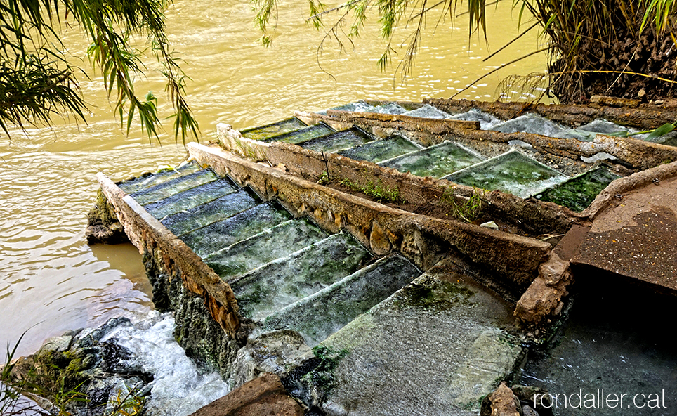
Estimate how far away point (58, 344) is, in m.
4.008
